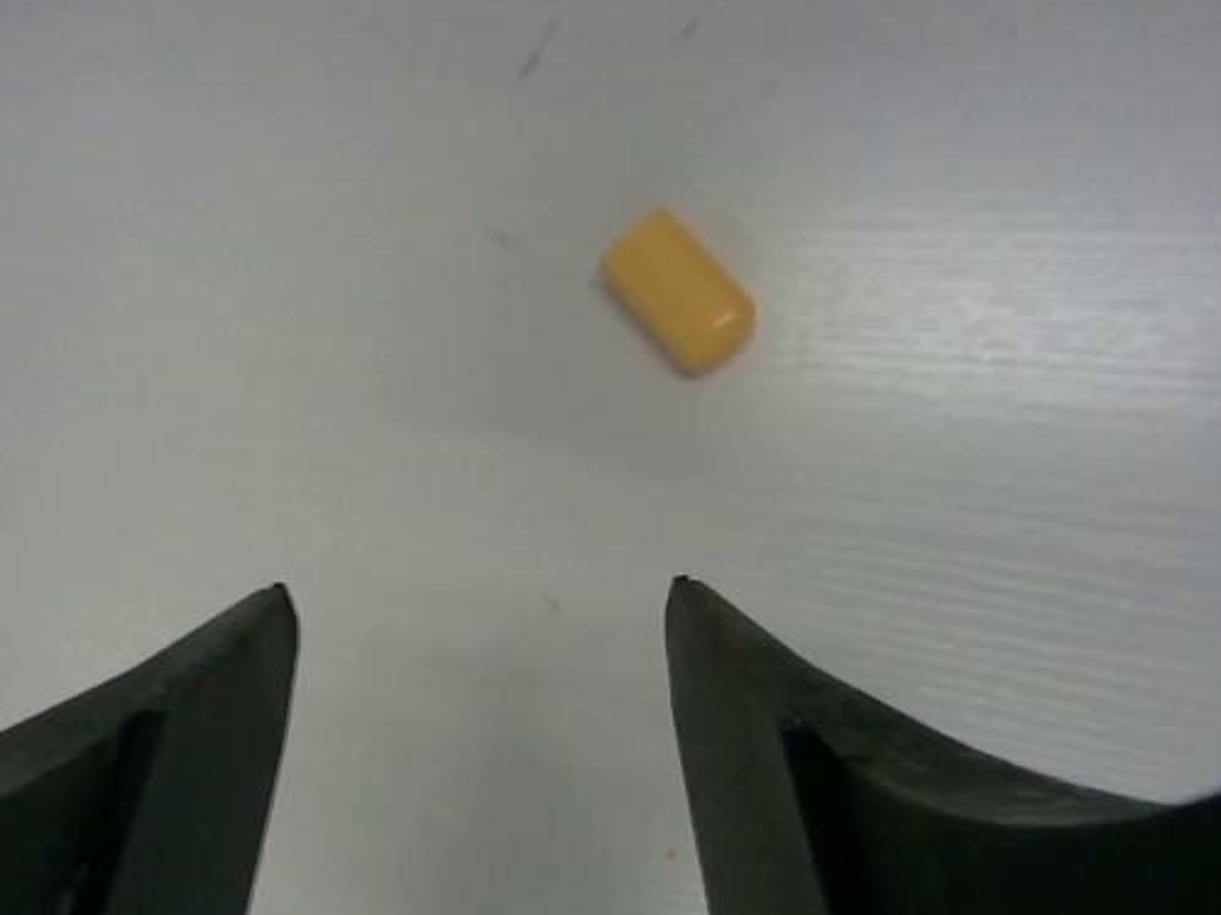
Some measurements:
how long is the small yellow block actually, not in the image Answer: The real-world length of the small yellow block comes to approximately 40 millimetres.
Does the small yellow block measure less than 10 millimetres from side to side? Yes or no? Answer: no
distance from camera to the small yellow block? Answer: The estimated depth of the small yellow block from the camera is 247 millimetres.
